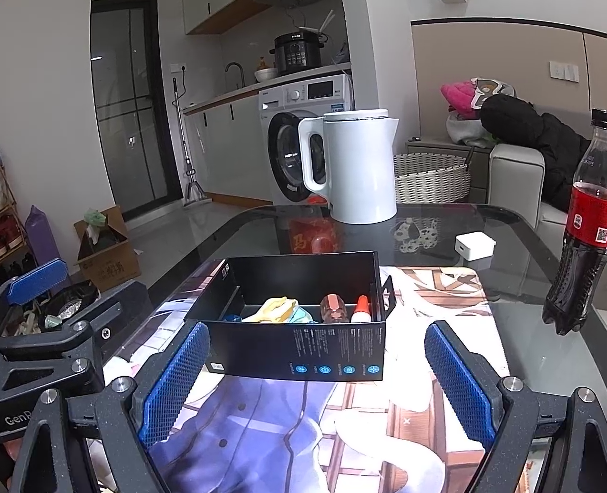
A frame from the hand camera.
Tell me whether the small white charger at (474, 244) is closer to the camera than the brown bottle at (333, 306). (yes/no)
No.
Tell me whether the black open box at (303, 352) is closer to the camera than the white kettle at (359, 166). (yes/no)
Yes.
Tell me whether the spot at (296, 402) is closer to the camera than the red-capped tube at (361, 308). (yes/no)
Yes.
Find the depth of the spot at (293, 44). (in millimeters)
1355 millimeters.
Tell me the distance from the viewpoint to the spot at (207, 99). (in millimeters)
2441 millimeters.
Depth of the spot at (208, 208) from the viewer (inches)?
95.3 inches.
